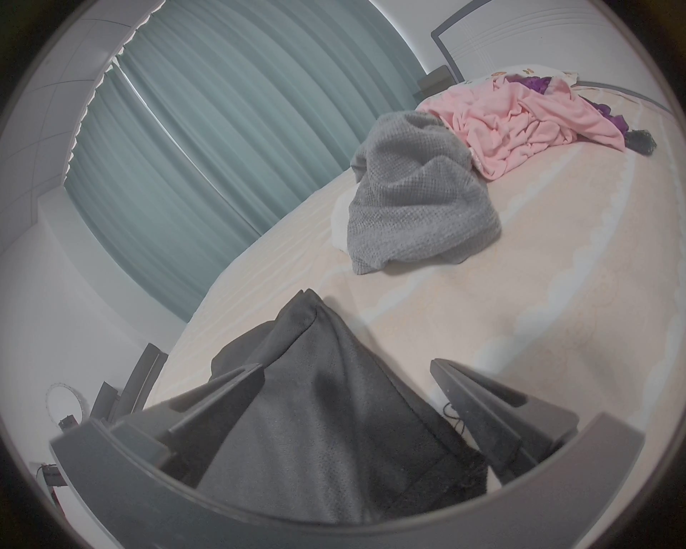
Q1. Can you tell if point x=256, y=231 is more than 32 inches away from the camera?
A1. yes

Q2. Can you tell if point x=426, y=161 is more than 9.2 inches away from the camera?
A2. no

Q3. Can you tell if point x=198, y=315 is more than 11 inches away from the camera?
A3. yes

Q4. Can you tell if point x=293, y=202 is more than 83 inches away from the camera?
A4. no

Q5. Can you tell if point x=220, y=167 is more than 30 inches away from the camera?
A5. yes

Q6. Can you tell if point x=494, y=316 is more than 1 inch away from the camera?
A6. yes

